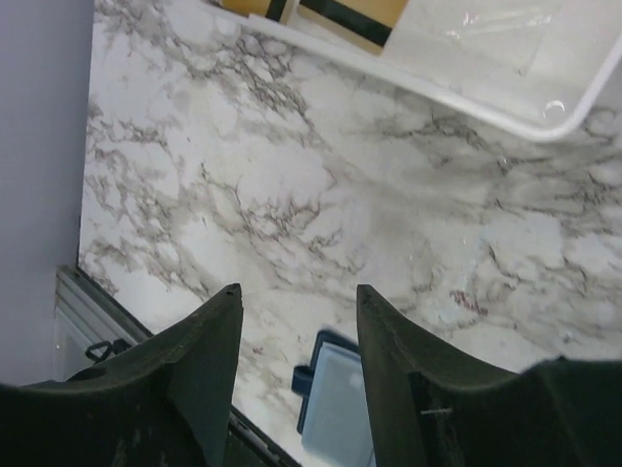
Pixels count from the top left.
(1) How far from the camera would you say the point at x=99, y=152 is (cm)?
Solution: 52.8 cm
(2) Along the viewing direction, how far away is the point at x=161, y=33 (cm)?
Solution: 42.2 cm
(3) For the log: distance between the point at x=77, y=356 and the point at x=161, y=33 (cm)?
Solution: 49.9 cm
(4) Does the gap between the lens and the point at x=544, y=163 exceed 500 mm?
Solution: no
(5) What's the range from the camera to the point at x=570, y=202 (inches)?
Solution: 8.6 in
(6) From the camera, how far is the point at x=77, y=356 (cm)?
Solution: 63.7 cm
